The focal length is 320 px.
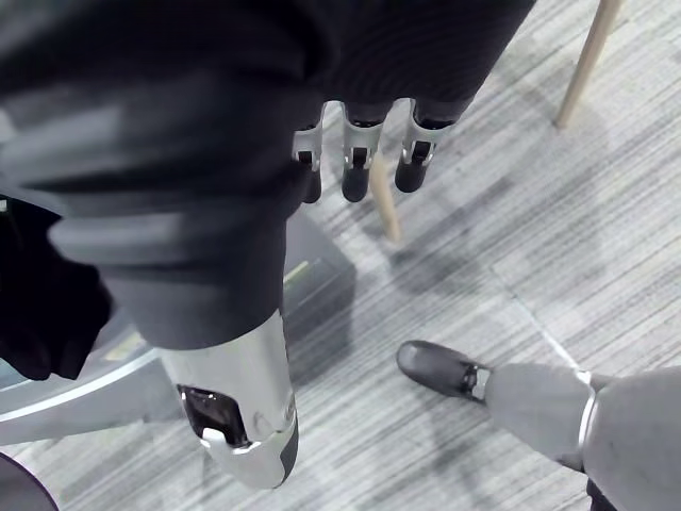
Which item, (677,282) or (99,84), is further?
(677,282)

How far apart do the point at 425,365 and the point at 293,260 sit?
26.7cm

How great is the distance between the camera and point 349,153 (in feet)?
0.503

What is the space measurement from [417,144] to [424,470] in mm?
535

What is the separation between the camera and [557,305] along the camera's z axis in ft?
1.647

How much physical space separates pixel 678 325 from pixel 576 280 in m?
0.138

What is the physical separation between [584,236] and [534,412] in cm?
41.1

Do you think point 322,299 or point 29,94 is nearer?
point 29,94

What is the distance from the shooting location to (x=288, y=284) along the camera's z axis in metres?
0.514

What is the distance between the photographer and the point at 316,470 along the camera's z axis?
0.560 m

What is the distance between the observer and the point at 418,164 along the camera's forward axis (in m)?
0.158

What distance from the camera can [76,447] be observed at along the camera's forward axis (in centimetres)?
75.9

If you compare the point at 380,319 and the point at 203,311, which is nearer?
the point at 203,311

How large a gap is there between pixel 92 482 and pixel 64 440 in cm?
14.2

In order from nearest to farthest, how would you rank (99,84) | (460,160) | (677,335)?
(99,84), (677,335), (460,160)

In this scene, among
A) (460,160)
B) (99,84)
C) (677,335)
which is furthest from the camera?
(460,160)

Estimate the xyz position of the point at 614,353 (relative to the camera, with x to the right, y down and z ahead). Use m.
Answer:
(0.413, 0.126, 0.465)

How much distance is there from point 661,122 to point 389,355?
58.3 cm

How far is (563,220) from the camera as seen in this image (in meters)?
0.526

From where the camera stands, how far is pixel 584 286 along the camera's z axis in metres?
0.495

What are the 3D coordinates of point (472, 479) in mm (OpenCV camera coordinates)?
(215, 322, 486)

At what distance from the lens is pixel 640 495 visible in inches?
4.86

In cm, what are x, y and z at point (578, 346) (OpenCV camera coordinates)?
(37.1, 11.9, 48.2)
